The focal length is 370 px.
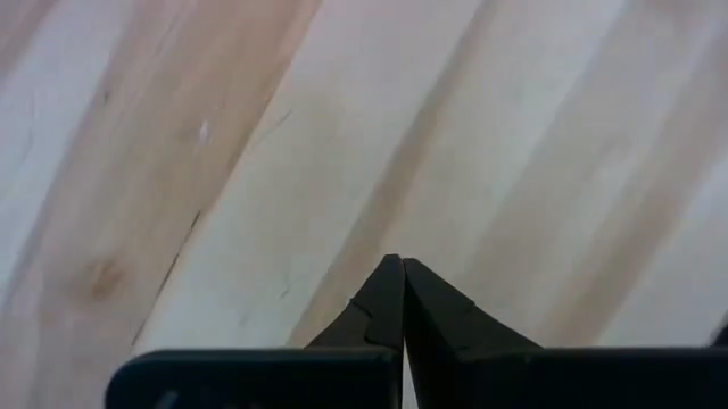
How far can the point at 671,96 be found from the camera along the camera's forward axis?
0.464 ft

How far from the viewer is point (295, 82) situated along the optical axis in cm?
11.4

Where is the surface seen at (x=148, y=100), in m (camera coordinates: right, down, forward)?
(-0.064, -0.032, 0.107)

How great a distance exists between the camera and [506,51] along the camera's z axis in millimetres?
124

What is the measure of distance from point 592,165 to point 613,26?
50 millimetres

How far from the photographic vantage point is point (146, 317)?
0.400 feet

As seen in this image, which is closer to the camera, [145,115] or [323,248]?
[145,115]

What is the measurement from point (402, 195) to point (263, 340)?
7.2cm

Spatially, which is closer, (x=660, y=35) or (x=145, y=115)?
(x=145, y=115)

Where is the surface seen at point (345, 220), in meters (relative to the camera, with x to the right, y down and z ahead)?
(-0.008, 0.005, 0.127)

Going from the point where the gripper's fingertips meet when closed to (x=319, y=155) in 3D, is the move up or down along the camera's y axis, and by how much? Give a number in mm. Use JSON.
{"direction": "up", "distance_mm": 36}

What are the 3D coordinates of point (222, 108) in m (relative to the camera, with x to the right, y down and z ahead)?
(-0.044, -0.030, 0.111)

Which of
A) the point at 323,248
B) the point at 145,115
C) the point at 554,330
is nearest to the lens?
the point at 145,115

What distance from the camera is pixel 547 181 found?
139 millimetres

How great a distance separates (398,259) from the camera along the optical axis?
104 millimetres

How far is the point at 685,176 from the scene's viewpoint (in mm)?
152

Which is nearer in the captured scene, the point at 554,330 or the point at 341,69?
the point at 341,69

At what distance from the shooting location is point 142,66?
105 millimetres

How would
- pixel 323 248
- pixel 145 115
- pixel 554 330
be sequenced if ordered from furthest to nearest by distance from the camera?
pixel 554 330 → pixel 323 248 → pixel 145 115

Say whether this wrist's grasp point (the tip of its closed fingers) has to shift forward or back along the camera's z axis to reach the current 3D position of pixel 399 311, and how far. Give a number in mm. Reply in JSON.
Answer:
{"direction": "back", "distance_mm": 37}

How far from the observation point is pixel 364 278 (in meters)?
0.134

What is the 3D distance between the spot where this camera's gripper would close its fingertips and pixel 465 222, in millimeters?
40

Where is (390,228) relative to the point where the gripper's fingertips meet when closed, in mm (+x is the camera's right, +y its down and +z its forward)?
(-2, -12, 22)

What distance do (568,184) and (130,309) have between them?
0.534ft

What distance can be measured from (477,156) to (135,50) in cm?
11.2

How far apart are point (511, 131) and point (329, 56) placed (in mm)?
69
